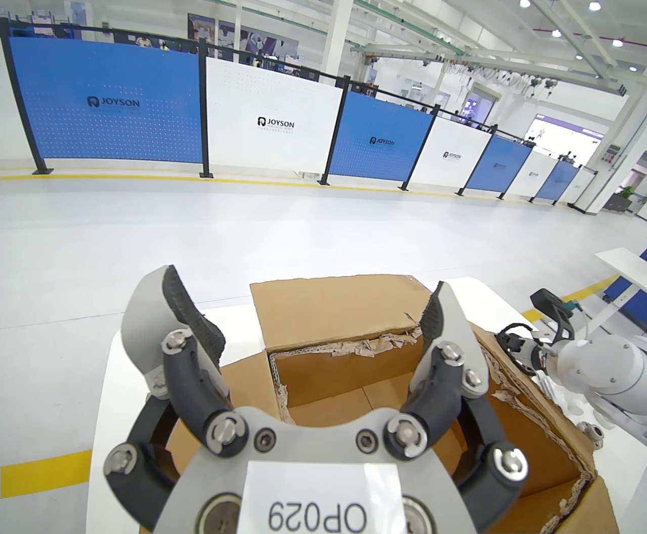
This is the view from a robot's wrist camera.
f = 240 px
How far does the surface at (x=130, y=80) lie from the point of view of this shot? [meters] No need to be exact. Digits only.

1.8

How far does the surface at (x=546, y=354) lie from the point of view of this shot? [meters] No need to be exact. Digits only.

0.4

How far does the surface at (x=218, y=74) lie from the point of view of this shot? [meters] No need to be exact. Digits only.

2.1

